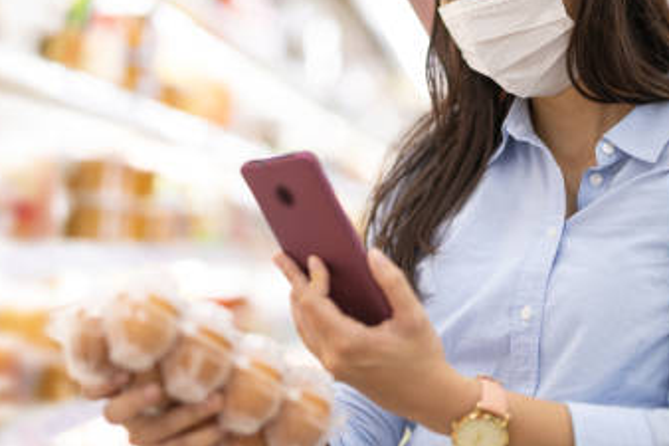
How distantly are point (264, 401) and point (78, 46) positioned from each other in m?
1.69

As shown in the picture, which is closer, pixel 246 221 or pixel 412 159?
pixel 412 159

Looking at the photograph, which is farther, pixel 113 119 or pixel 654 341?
pixel 113 119

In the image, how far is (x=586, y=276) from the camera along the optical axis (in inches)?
50.8

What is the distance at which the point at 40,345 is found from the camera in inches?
108

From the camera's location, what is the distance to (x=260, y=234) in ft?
14.5

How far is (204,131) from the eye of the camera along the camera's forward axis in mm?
3436

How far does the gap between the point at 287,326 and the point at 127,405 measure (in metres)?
3.74

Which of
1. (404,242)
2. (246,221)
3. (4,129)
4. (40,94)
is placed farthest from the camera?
(246,221)

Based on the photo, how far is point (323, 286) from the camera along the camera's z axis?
1113mm

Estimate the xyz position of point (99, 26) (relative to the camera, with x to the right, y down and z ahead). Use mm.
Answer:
(-548, -457, 2763)

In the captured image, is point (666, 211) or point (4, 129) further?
point (4, 129)

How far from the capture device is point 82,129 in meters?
3.23

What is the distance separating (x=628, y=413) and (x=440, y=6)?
57 cm

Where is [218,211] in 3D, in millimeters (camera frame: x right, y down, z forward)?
(-385, -40, 3981)

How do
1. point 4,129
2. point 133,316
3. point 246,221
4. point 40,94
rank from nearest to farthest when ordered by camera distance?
point 133,316, point 40,94, point 4,129, point 246,221

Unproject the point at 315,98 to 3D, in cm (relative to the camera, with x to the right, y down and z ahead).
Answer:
(-7, -46, 442)

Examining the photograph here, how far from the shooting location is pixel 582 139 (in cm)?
143

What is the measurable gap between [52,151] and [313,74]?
6.23 feet

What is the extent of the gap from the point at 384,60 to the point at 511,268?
5082mm

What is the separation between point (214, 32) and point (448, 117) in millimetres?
1713

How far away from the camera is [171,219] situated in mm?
3330

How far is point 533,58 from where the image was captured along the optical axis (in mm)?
1419
